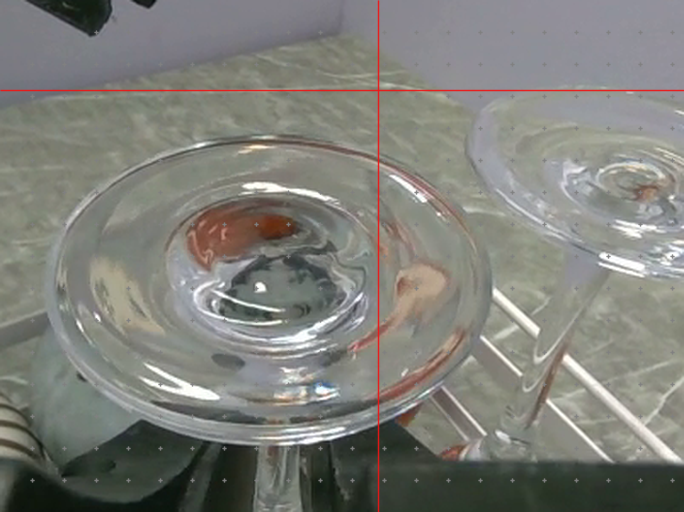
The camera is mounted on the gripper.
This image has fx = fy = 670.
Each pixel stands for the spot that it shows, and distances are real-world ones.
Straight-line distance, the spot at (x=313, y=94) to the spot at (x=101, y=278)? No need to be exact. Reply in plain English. That's roughly 62 cm.
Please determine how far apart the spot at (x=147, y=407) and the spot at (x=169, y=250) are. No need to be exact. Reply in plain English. I'd say 3 cm.
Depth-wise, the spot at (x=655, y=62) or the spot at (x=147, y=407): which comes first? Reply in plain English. Going with the spot at (x=147, y=407).
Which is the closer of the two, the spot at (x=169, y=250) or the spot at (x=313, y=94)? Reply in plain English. The spot at (x=169, y=250) is closer to the camera.
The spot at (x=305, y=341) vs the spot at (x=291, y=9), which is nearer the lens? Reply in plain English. The closer one is the spot at (x=305, y=341).
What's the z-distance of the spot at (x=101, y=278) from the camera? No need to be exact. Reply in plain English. The depth is 10 cm.
